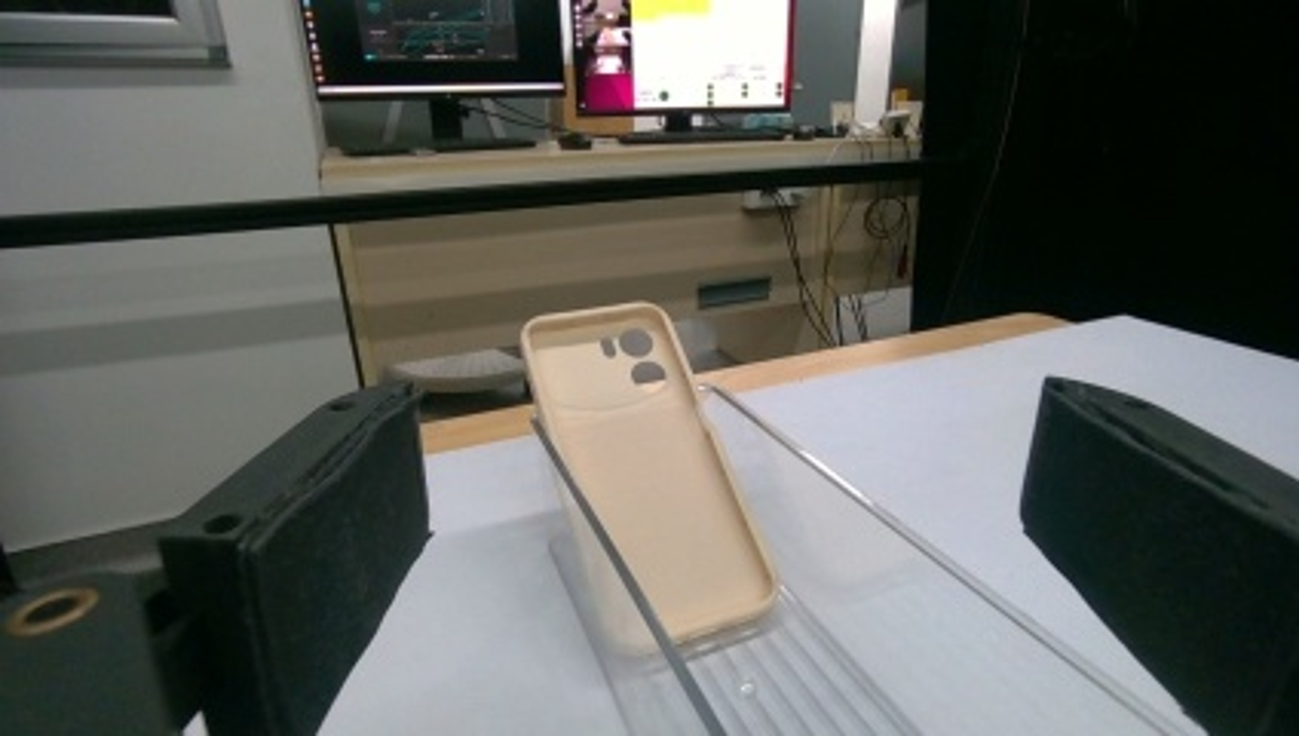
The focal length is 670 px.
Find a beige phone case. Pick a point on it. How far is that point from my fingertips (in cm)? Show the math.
Where the fingertips would meet: at (708, 411), depth ≈ 11.4 cm
Beige phone case: at (620, 412), depth ≈ 33.1 cm
Forward = object depth − fingertip depth = 33.1 − 11.4 = 21.7 cm
Right of the fingertips ≈ -2.5 cm
Down from the fingertips ≈ 1.5 cm
Total distance = √(forward² + right² + down²) = √(21.7² + (-2.5)² + 1.5²) = 21.9 cm
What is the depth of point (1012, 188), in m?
1.48
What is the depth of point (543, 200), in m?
1.14
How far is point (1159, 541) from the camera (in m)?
0.07
